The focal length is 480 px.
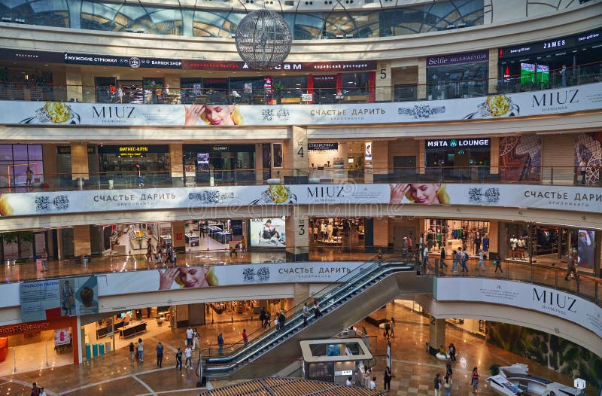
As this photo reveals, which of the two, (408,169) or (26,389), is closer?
(26,389)

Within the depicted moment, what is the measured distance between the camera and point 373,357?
24516 millimetres

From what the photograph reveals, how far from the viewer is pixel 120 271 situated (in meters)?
24.4

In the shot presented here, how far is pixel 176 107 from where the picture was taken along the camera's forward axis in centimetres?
2575

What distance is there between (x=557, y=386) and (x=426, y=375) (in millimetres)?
5415

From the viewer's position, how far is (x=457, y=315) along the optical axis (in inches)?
930

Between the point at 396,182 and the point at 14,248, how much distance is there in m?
21.8

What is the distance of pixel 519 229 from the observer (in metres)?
26.5

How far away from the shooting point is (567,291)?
1973 cm

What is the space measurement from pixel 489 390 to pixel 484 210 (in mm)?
8718

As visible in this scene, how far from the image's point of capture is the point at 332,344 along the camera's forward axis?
2100 cm

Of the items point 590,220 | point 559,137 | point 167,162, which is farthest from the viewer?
point 167,162

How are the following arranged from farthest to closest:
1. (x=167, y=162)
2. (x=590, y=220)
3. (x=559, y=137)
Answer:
(x=167, y=162), (x=559, y=137), (x=590, y=220)

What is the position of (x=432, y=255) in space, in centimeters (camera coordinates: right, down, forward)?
(714, 313, 2633)

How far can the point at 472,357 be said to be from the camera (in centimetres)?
2434

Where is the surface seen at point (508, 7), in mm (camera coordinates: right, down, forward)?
(10883, -10014, 25406)

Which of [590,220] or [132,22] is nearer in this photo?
[590,220]

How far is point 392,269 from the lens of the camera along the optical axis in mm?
23906

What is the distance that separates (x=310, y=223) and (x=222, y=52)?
38.7ft

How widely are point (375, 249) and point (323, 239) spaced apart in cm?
522

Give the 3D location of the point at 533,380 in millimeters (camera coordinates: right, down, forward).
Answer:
(9609, 7529, 19969)

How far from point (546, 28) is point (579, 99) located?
5.25 m

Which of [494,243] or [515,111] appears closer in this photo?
[515,111]
